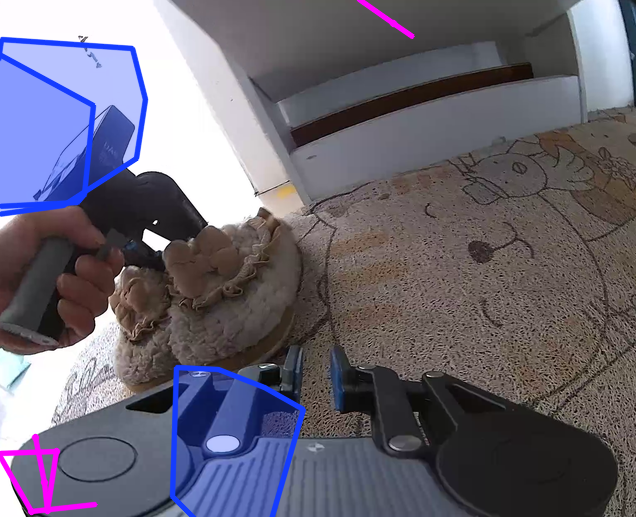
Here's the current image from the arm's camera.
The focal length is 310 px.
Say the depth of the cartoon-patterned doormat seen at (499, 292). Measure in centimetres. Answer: 20.2 centimetres.
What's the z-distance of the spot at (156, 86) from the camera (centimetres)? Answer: 60.3 centimetres.
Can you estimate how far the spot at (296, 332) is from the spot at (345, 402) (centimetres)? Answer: 17.3 centimetres.
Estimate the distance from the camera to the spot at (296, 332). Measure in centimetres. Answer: 25.6 centimetres.
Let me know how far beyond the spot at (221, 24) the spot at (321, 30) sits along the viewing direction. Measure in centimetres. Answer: 6.4 centimetres.
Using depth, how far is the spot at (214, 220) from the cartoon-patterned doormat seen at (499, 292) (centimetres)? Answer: 48.6 centimetres.
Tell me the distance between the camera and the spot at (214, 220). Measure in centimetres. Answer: 55.1 centimetres.
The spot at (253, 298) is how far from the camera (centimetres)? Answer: 23.7 centimetres.
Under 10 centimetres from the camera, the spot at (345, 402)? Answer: Yep.
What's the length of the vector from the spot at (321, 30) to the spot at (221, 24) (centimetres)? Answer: 11.0 centimetres.
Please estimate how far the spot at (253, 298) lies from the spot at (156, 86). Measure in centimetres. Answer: 68.2 centimetres.
